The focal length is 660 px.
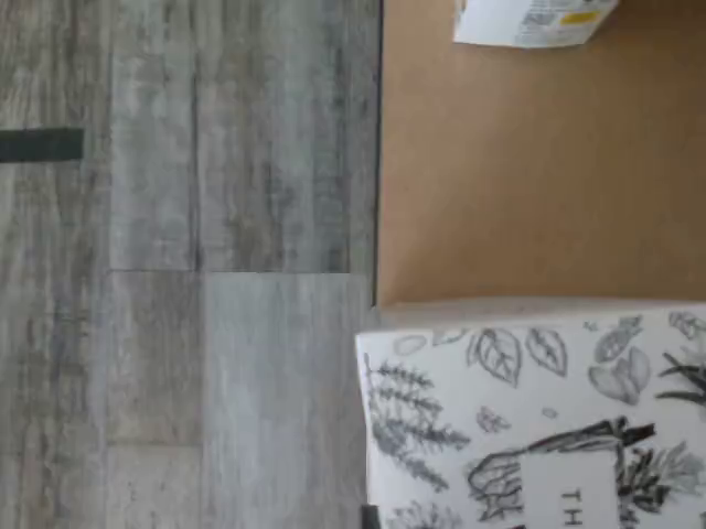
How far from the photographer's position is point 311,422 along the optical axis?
14.62 inches

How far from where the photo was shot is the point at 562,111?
0.295 meters

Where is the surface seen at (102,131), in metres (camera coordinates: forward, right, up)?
(0.378, -0.147, 0.082)

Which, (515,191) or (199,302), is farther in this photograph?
(199,302)

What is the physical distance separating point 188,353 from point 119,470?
0.075 metres

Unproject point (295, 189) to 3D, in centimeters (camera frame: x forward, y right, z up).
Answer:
(37.4, -3.8, 4.9)

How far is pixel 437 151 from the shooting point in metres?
0.297

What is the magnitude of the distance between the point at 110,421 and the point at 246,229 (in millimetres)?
131

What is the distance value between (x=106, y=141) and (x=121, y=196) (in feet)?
0.107

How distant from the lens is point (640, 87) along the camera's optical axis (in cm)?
29.4

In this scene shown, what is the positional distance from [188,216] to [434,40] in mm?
168

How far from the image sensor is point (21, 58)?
0.382 m

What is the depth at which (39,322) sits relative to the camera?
37.8cm

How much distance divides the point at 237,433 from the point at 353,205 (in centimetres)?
14.3

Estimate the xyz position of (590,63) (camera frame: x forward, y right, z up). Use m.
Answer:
(0.294, 0.100, 0.094)

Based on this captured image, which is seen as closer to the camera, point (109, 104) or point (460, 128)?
point (460, 128)

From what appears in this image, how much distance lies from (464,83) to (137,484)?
10.85 inches

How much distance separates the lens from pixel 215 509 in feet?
1.220

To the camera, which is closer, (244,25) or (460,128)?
(460,128)

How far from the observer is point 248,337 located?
37.3 centimetres

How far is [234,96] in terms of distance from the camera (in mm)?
376
